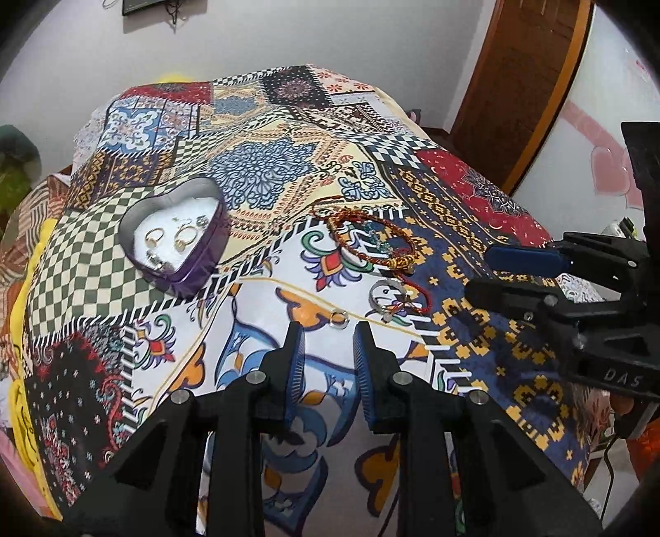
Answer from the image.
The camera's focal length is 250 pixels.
- Work out which of the point at [161, 250] and the point at [441, 178] is closer to the camera.
= point at [161, 250]
- Say which is nearer to the lens: the point at [235, 353] or the point at [124, 222].
= point at [235, 353]
- Quick one: the point at [229, 236] or the point at [463, 110], which is farther out from the camera?
= point at [463, 110]
- More than 0.07 meters between the camera and the point at [306, 249]?
= Yes.
